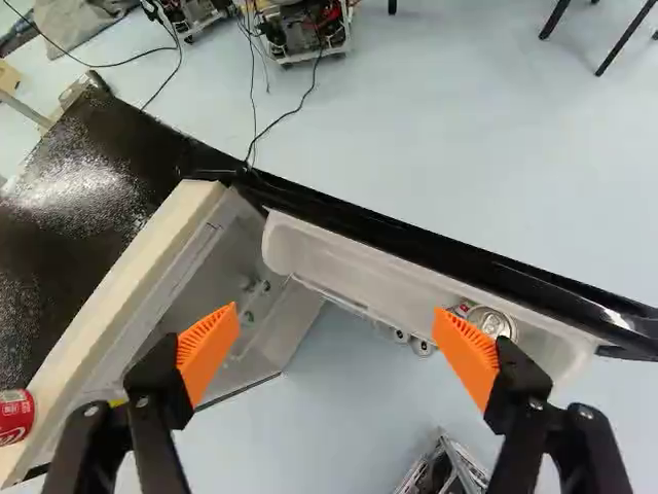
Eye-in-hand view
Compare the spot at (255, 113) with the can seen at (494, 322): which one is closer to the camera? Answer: the can seen at (494, 322)
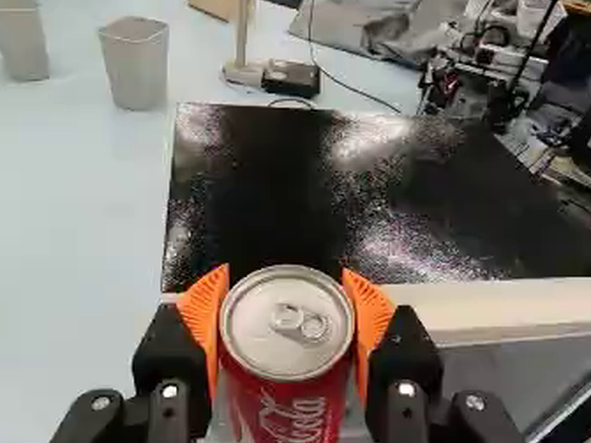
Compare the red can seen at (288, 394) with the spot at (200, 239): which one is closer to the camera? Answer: the red can seen at (288, 394)
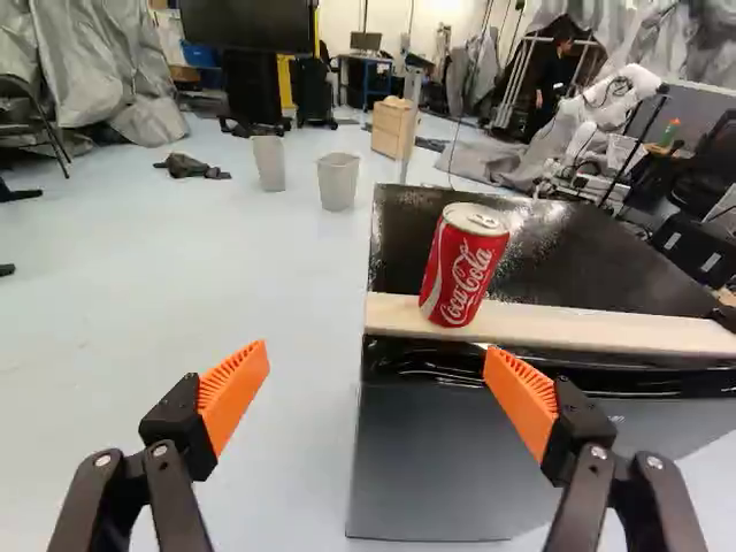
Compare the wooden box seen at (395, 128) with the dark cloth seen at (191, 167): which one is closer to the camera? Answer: the dark cloth
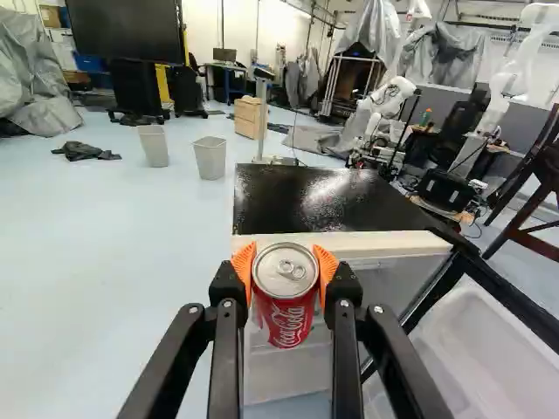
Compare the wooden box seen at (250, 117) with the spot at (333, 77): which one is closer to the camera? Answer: the wooden box seen at (250, 117)
